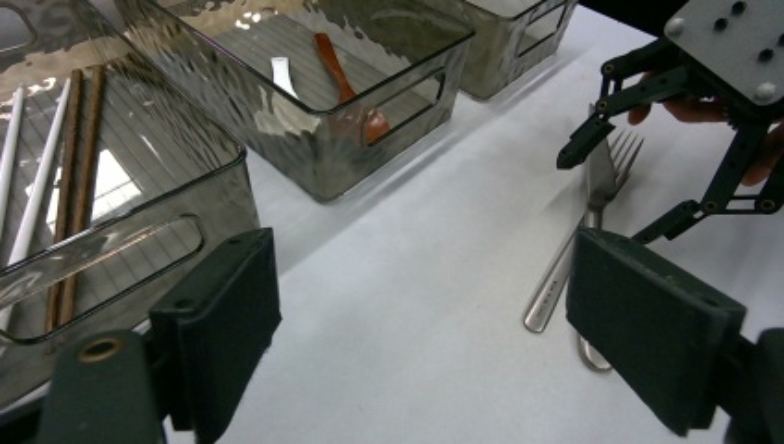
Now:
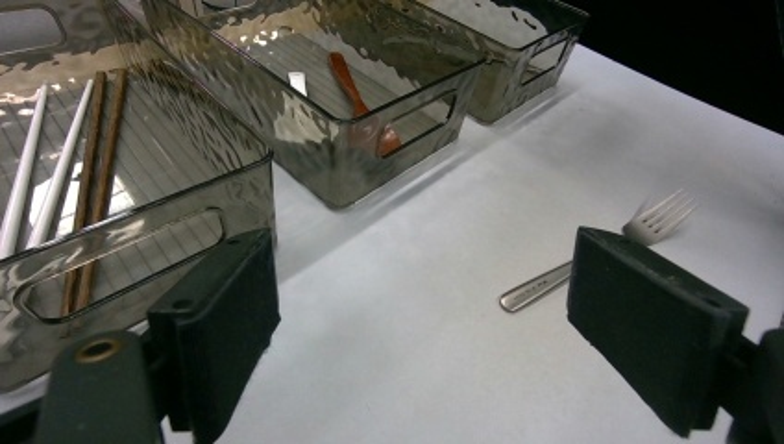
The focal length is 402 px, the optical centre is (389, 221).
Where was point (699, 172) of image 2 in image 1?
[710, 139]
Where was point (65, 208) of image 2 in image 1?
[48, 217]
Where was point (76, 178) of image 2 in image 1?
[56, 185]
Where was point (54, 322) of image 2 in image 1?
[33, 342]
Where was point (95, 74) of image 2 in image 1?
[71, 73]
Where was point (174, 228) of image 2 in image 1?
[159, 233]
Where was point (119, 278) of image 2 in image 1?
[103, 288]
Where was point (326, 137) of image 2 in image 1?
[305, 130]
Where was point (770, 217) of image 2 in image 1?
out of view
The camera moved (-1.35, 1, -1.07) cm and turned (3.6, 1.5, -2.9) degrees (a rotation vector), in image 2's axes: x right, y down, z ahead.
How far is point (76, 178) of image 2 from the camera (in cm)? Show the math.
In image 1: (56, 185)
Lens distortion: small
Corrected for the turn = (56, 185) rotated by (-3.6, -1.5, 2.9) degrees = (41, 192)
Disparity in x = 41 - 76 = -35 px
Pixels from centre = 41 - 389 = -348 px
Depth = (focal length * move right - pixels from centre * move ahead) / disparity = (402 * (-1.35) - (-348) * (-1.07)) / (-35) = (-542.7 - 372.36) / (-35) = -915.06 / (-35) = 26.1 cm
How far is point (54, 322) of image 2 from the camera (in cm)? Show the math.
In image 1: (33, 342)
Lens distortion: small
Corrected for the turn = (33, 342) rotated by (-3.6, -1.5, 2.9) degrees = (0, 354)
Disparity in x = 0 - 54 = -54 px
Pixels from centre = 0 - 389 = -389 px
Depth = (focal length * move right - pixels from centre * move ahead) / disparity = (402 * (-1.35) - (-389) * (-1.07)) / (-54) = (-542.7 - 416.23) / (-54) = -958.93 / (-54) = 17.8 cm
